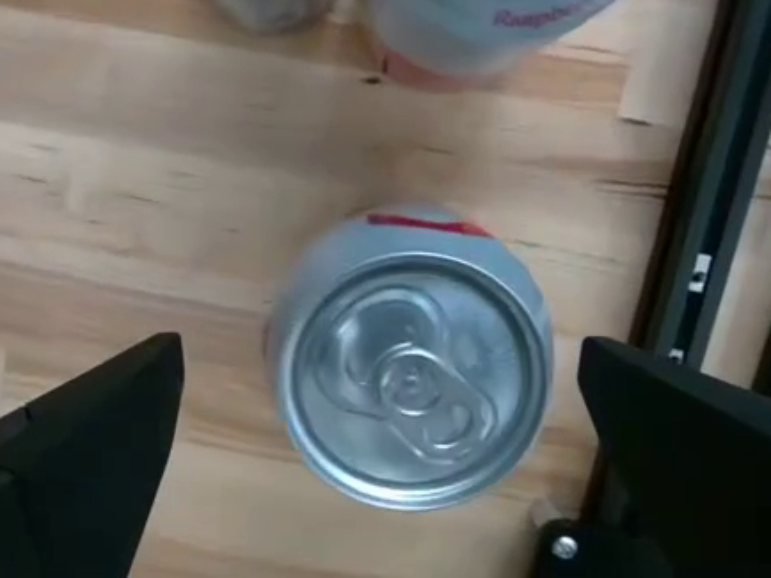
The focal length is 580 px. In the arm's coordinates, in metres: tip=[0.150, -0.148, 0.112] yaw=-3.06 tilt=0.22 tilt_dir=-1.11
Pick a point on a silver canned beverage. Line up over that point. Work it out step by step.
Silver canned beverage: pixel (411, 326)
Going straight down, the gripper lands at: (396, 351)
Offset right in the picture ~ 0.002 m
Offset up in the picture ~ 0.005 m
Picture right, in the arm's axes = (cos(yaw), sin(yaw)) = (cos(-3.06), sin(-3.06)) = (-0.997, -0.082)
Picture up, in the arm's axes = (-sin(yaw), cos(yaw)) = (0.082, -0.997)
Move = offset right * picture right + offset up * picture up = 0.002 * (-0.997, -0.082) + 0.005 * (0.082, -0.997) = (-0.002, -0.005) m
New position = tip + move = (0.150, -0.148) + (-0.002, -0.005) = (0.148, -0.153) m
Distance to move = sqrt((-0.002)**2 + (-0.005)**2) = 0.005 m
Lined up already (within 0.02 m)? 0.005 < 0.02, so yes
